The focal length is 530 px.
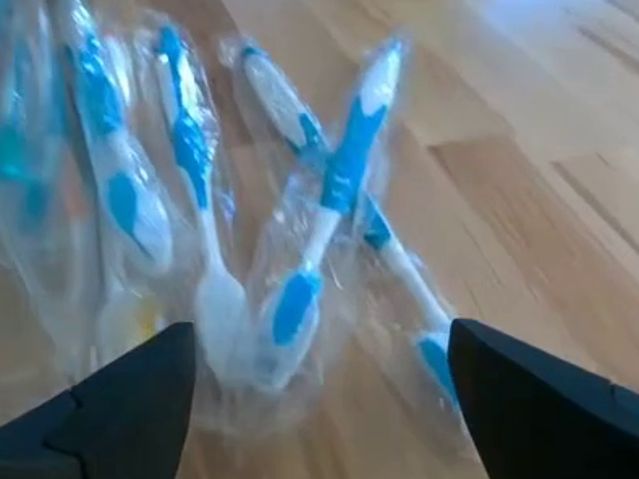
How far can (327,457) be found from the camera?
0.121 metres

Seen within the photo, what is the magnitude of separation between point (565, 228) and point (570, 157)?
0.140ft

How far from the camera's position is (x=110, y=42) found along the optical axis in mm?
232

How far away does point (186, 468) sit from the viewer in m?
0.115

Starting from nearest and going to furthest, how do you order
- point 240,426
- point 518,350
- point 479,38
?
1. point 518,350
2. point 240,426
3. point 479,38

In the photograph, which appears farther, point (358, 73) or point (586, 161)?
point (358, 73)

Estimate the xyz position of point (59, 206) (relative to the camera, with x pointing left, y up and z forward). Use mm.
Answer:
(78, 10, 152)

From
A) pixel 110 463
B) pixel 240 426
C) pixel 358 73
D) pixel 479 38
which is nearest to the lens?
pixel 110 463

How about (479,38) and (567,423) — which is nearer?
(567,423)

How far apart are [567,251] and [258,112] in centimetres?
12.0

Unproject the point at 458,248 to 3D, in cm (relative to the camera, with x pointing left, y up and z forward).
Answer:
(-4.4, -0.3, 17.1)

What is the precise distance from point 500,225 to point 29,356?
0.148 metres

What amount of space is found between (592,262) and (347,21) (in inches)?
6.64

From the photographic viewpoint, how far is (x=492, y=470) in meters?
0.091

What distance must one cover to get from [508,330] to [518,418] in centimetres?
7.2

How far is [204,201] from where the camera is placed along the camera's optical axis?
0.153 meters

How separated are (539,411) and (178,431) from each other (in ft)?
0.191

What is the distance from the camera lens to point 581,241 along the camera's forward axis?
17.9cm

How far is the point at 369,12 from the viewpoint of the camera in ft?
0.919

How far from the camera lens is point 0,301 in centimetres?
13.5

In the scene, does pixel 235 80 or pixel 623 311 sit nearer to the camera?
pixel 623 311

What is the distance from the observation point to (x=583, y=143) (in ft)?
0.716

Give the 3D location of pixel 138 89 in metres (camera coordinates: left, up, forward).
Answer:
(0.071, 0.059, 0.202)
